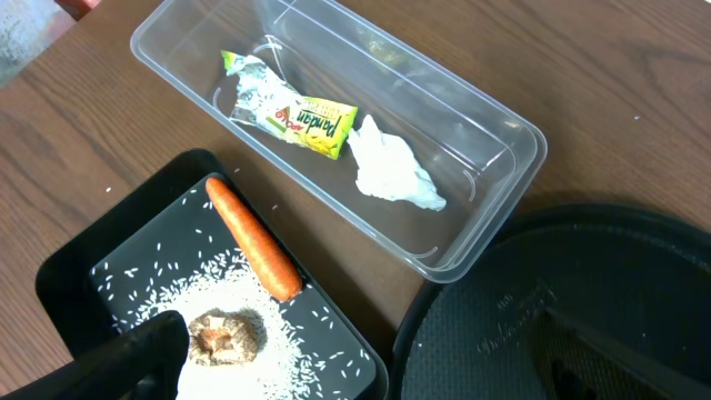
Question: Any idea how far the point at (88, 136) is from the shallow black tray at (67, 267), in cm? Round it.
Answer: about 15 cm

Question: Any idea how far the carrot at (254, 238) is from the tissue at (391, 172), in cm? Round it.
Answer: about 13 cm

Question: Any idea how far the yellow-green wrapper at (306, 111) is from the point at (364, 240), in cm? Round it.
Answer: about 14 cm

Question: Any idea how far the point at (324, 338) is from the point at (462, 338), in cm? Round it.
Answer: about 12 cm

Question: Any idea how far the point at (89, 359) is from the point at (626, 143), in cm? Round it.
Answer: about 42 cm

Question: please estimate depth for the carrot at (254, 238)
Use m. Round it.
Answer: about 0.32 m

